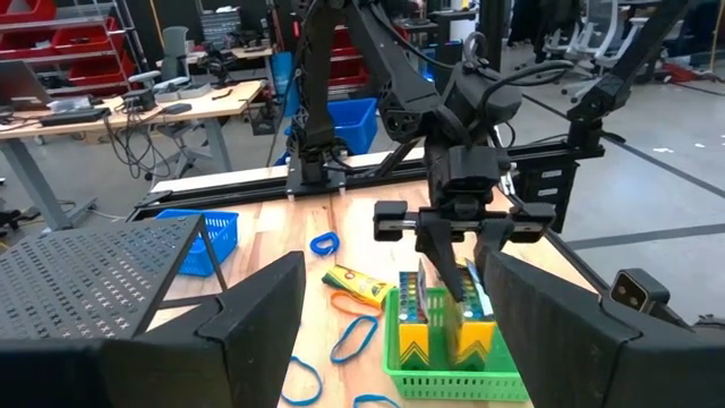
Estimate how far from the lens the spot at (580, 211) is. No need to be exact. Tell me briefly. I'd estimate 2.1 metres.
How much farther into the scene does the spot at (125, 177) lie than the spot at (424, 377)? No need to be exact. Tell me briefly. The spot at (125, 177) is 2.6 metres farther back.
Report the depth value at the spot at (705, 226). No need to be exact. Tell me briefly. About 1.9 metres.
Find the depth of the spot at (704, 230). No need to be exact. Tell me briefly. 1.8 metres.
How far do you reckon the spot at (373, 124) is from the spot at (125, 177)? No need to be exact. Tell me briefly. Best guess: 2.2 metres.
